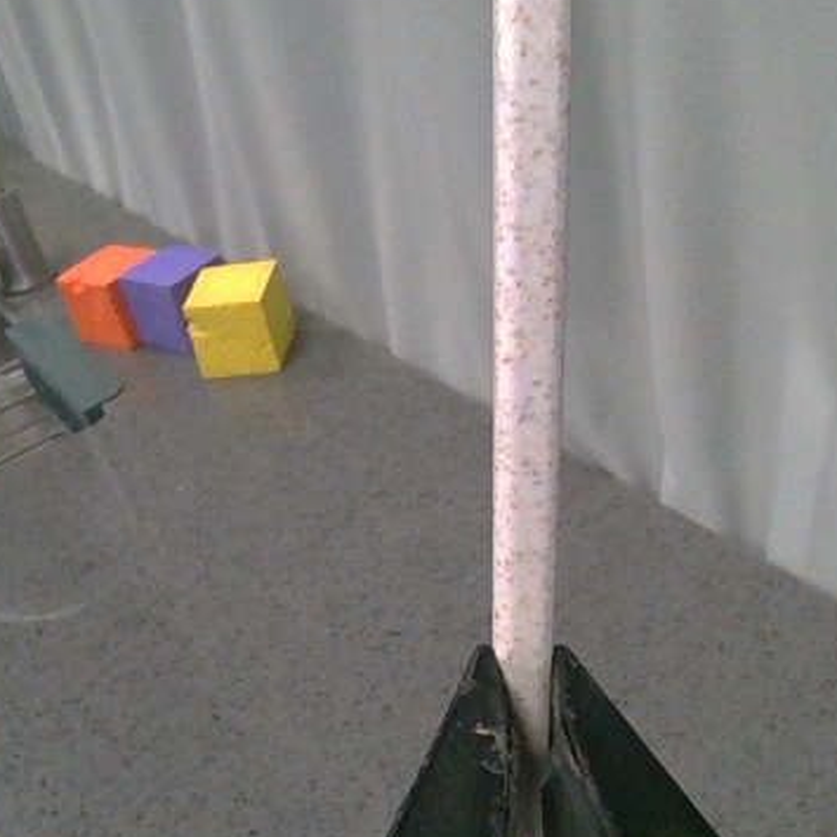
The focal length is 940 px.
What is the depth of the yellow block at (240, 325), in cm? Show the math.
Physical size ≈ 8.0 cm
Edge pixels: (233, 266), (246, 374)
Size in the image = sqrt((246 - 233)^2 + (374 - 266)^2) = 109 px
Distance = focal length * physical size / size in the image = 940 * 8.0 / 109 = 69.0 cm
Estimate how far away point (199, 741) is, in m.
0.426
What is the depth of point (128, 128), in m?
0.884
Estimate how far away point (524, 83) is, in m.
0.078
